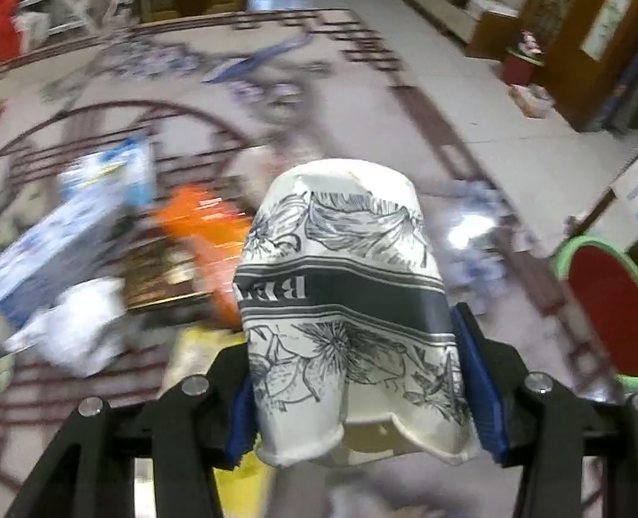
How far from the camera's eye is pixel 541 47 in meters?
1.876

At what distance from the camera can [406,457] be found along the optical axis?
234mm

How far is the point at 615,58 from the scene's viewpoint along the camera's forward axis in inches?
56.71

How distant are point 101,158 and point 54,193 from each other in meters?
0.073

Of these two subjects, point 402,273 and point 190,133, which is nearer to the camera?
point 402,273

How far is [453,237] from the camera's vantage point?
0.341m

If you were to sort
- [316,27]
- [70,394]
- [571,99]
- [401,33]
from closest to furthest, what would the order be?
[70,394]
[316,27]
[571,99]
[401,33]

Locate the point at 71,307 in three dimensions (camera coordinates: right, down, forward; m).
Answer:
(-0.167, 0.037, 0.211)

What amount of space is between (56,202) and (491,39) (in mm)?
2697

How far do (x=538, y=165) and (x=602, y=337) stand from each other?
4.596ft

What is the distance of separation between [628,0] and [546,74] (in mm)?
816

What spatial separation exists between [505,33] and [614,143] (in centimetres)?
110.7

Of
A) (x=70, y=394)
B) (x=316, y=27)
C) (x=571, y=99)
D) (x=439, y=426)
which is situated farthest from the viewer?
(x=571, y=99)

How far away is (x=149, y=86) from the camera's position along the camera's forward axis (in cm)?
41.5

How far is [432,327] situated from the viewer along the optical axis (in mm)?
89

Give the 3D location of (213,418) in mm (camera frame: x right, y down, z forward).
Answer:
(-24, 36, 77)

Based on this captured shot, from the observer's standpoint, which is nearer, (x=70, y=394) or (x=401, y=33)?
(x=70, y=394)

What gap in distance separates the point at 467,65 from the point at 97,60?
7.621 feet

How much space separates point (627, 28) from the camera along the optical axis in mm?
1260

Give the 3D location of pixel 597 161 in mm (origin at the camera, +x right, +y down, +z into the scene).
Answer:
(1660, -549, 1749)

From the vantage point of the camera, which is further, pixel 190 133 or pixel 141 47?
pixel 141 47

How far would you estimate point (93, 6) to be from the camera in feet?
2.784

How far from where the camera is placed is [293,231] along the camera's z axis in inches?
3.70
